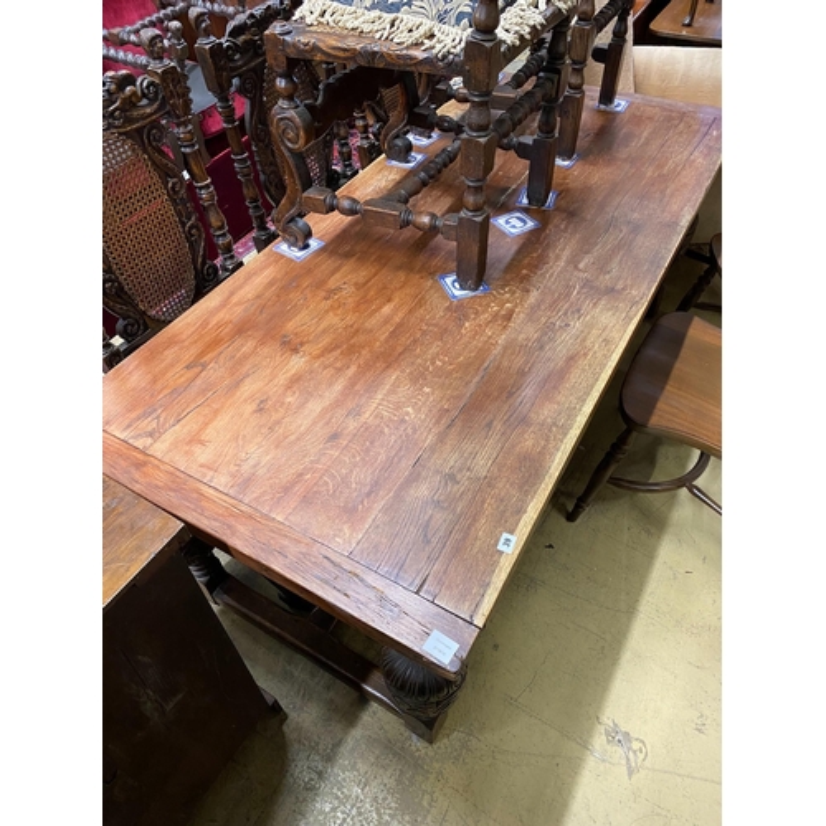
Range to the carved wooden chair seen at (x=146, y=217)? Around 1.84 m.
